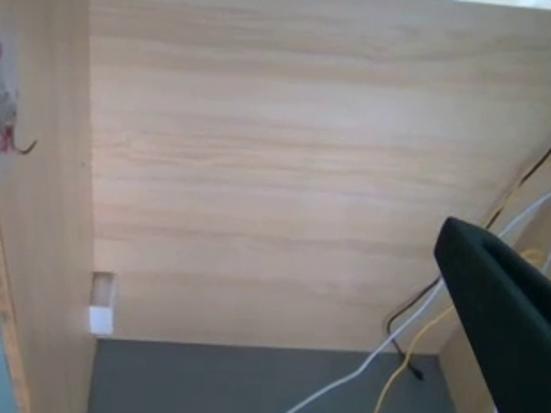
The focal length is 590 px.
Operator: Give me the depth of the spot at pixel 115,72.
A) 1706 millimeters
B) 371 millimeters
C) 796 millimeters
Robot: C)
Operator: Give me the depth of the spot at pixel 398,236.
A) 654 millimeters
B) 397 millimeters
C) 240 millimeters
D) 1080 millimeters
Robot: D)
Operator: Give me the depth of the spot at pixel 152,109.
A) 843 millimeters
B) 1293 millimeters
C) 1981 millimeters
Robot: A)
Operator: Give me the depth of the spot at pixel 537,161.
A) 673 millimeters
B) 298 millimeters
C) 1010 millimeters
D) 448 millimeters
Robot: C)
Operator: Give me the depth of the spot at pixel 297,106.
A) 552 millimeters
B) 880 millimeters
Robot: B)
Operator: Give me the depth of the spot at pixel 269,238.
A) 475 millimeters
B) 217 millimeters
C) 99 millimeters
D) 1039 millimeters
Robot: D)
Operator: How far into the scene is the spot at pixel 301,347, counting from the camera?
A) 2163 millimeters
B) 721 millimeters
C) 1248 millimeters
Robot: C)
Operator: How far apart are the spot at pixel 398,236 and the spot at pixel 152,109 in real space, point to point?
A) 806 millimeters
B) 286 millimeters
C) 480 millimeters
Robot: C)
